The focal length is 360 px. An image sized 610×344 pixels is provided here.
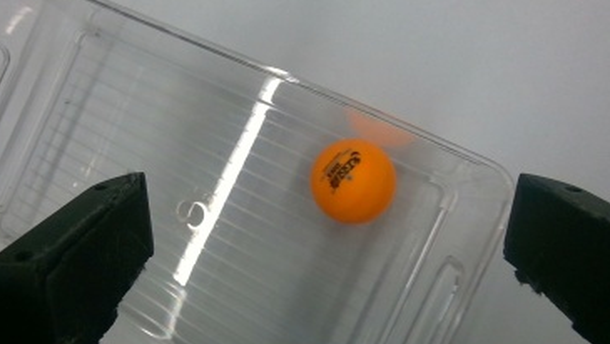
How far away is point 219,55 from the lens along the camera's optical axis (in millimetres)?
221

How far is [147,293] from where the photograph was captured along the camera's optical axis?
22.2cm

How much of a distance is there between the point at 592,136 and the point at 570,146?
0.037 feet

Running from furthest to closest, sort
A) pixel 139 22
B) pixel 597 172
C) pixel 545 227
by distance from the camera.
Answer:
1. pixel 139 22
2. pixel 597 172
3. pixel 545 227

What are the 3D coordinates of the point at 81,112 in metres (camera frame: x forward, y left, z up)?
(0.235, 0.149, 0.039)

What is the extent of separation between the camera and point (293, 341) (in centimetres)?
20.6

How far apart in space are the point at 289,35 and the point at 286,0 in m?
0.022

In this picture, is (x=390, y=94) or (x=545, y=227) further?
(x=390, y=94)

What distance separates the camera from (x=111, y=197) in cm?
7.3

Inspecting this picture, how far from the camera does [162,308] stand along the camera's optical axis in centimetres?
22.0

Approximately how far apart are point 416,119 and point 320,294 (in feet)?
0.365

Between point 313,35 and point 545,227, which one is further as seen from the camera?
point 313,35

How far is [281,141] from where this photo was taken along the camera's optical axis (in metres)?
0.210

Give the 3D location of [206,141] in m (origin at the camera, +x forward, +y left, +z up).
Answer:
(0.218, 0.060, 0.019)

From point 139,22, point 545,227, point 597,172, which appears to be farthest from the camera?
point 139,22

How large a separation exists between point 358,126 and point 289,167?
46 millimetres

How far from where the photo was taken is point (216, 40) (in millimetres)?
223

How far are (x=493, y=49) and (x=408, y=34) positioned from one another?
0.046 meters

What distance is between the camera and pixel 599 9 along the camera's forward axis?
18.8 centimetres

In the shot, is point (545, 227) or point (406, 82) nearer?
point (545, 227)

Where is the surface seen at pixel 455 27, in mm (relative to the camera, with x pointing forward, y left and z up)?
(200, -83, 80)

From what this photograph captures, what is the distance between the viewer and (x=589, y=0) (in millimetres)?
189

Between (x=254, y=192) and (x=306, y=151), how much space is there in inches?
1.53
